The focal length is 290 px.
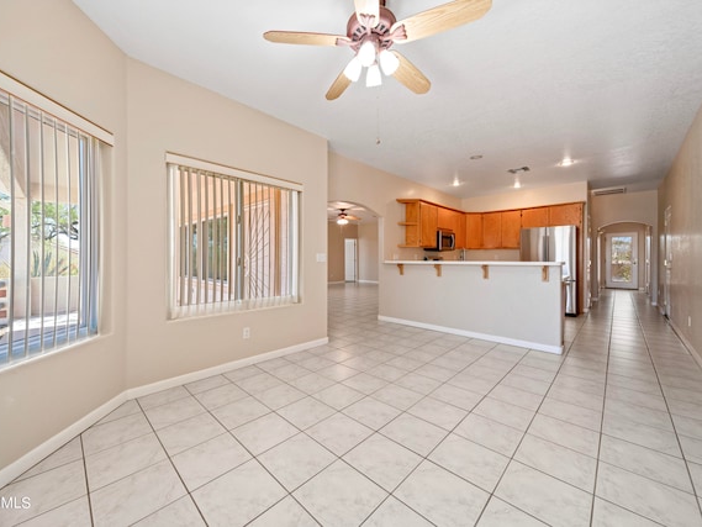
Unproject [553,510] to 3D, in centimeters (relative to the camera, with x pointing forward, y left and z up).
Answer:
(141, -93, -115)

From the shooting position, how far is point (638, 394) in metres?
2.63

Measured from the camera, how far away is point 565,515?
138 cm

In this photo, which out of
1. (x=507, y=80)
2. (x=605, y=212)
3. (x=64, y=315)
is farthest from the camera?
(x=605, y=212)

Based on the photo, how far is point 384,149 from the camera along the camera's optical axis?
14.5 ft

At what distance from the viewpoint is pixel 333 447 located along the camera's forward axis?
181 cm

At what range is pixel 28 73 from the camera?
1562mm

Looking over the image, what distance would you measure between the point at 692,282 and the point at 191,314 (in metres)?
5.62

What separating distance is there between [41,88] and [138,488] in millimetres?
2328

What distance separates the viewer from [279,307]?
342cm

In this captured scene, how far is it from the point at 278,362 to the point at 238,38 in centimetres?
300

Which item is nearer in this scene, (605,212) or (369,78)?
(369,78)

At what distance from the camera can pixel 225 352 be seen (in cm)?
292

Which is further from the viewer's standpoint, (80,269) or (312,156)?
(312,156)

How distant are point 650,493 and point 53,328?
3489mm

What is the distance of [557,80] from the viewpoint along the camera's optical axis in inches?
107

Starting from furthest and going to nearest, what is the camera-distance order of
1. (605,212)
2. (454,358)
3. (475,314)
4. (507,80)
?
(605,212) → (475,314) → (454,358) → (507,80)

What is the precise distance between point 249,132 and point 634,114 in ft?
13.9

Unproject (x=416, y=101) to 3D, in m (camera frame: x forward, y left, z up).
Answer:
(3.05, -0.66, 1.67)

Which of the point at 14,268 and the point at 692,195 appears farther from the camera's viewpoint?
the point at 692,195

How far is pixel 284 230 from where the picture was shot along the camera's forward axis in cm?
354

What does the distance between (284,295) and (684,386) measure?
3.98 metres

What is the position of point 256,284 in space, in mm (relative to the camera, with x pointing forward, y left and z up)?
(3232, 1086, -237)
